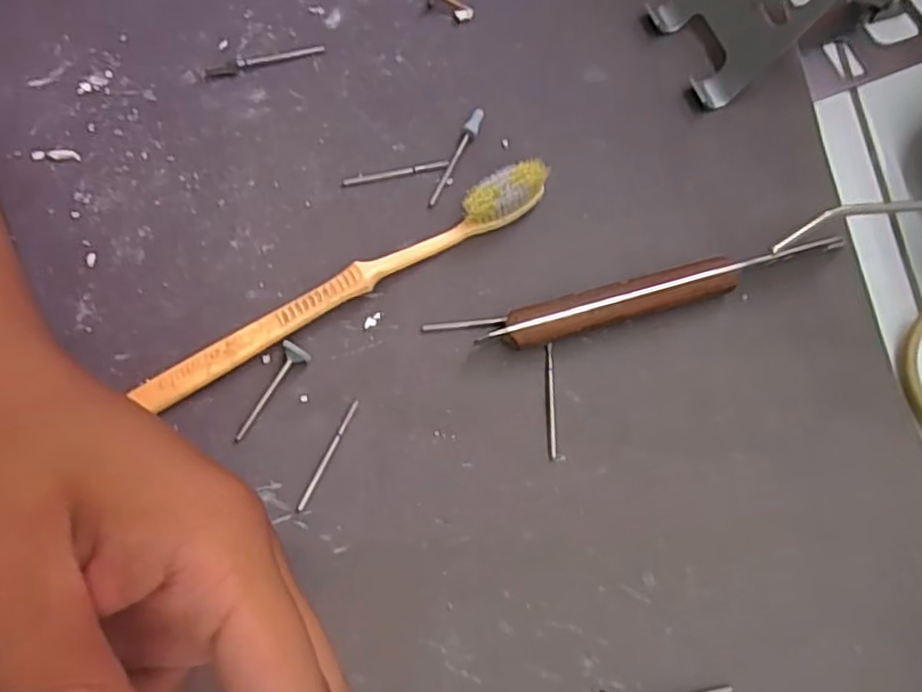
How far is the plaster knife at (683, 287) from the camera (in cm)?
25.7
